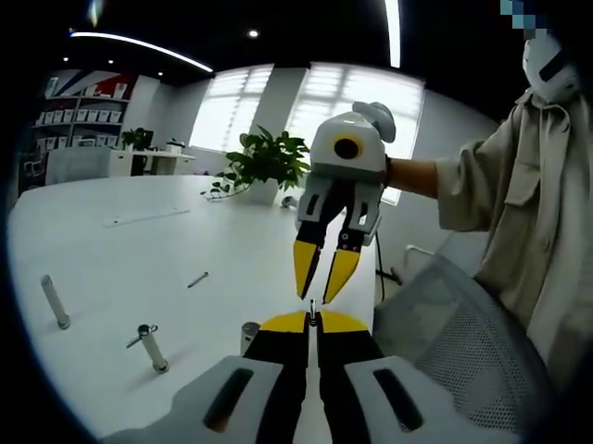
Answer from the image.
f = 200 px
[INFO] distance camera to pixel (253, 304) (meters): 0.3
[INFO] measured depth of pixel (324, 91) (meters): 2.3
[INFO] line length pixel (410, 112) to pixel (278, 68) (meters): 2.2
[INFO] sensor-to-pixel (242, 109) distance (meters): 2.8
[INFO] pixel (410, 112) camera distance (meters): 2.0
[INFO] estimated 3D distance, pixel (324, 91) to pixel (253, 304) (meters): 2.9
